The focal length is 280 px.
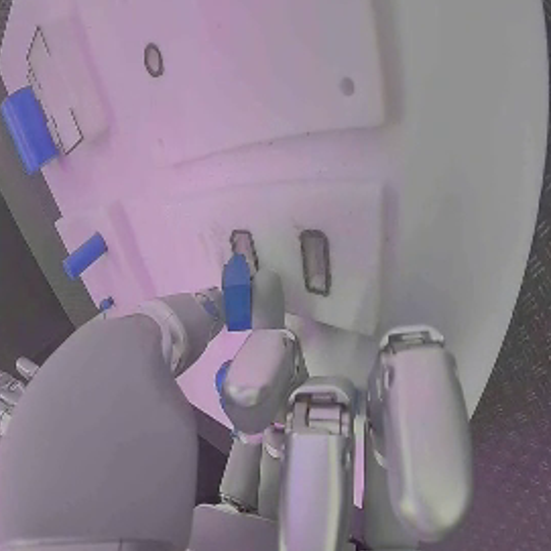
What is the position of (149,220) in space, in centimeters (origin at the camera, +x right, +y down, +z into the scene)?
(-8.3, -3.3, 17.4)

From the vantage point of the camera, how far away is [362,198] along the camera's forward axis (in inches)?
3.61

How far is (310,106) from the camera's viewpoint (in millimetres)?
86

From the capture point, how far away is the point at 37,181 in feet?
0.855

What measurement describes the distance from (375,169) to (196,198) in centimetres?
8.4

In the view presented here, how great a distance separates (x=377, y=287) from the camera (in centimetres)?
10.3

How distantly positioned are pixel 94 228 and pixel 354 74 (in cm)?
21.1

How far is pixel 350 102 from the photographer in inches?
3.14

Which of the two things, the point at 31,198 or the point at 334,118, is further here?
the point at 31,198

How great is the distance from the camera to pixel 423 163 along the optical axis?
82 millimetres

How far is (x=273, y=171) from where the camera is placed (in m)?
0.113

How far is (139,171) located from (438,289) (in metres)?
0.163

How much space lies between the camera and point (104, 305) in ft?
0.812

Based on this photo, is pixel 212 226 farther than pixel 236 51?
Yes

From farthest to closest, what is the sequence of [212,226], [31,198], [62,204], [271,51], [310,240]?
[31,198]
[62,204]
[212,226]
[310,240]
[271,51]

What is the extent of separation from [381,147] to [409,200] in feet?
0.054

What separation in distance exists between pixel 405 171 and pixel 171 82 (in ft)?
0.308

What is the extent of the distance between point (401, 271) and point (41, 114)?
26.5 cm

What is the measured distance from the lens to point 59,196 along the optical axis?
0.771 ft

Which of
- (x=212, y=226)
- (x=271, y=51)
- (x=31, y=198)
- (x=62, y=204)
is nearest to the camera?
(x=271, y=51)

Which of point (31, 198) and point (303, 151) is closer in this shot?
point (303, 151)

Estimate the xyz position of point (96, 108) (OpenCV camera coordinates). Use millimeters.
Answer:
(-100, -87, 136)

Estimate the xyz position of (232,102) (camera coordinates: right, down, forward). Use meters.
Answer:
(-0.013, -0.052, 0.098)
